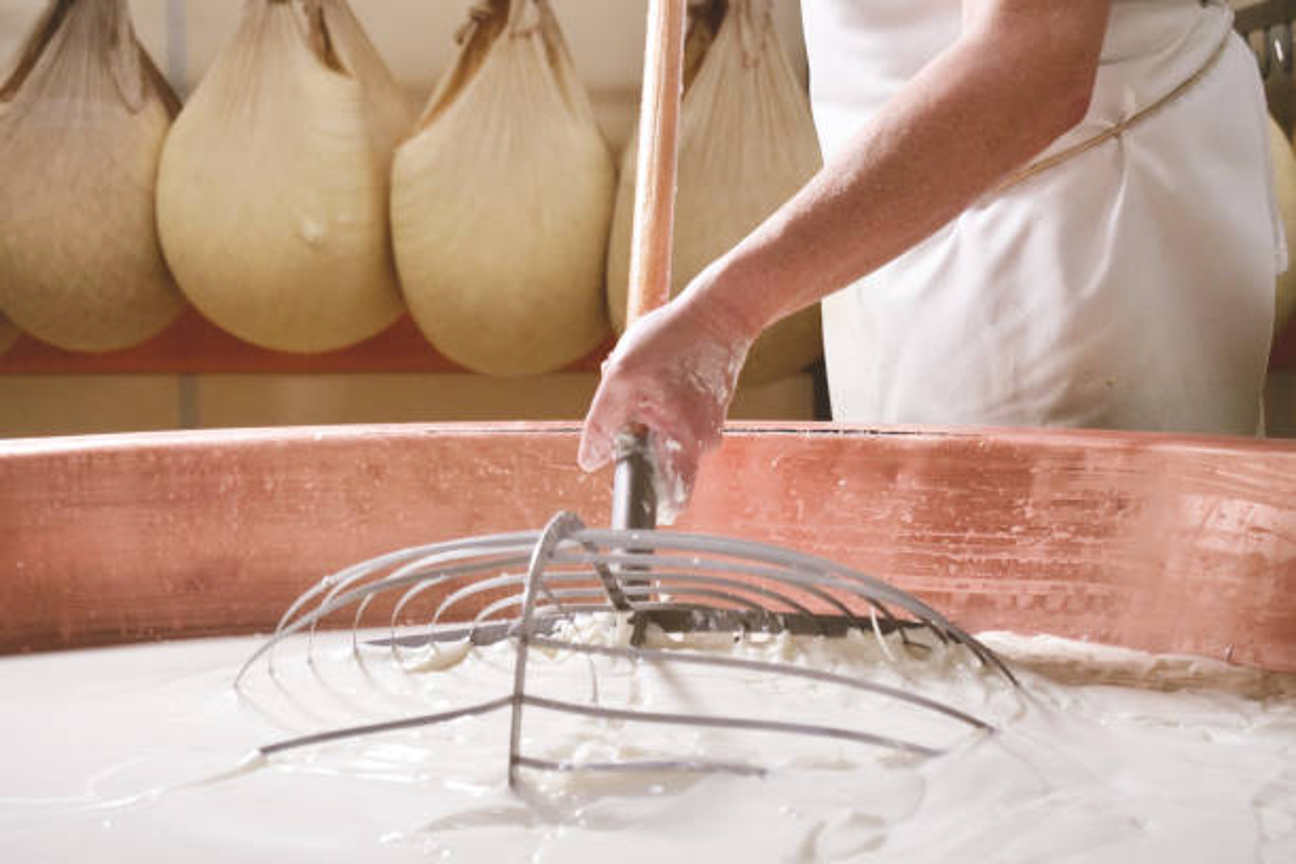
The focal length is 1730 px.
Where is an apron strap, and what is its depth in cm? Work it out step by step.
Pixel: (1119, 126)
Opposite edges: (994, 193), (1231, 39)
Size in pixels = sqrt((1231 - 994)^2 + (193 - 39)^2) = 283 px
Actual size: about 25.0 cm
Depth = focal length * actual size / size in pixels = 1730 * 25.0 / 283 = 152.8 cm
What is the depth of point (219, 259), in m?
1.88
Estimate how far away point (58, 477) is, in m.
1.35
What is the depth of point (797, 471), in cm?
137.6
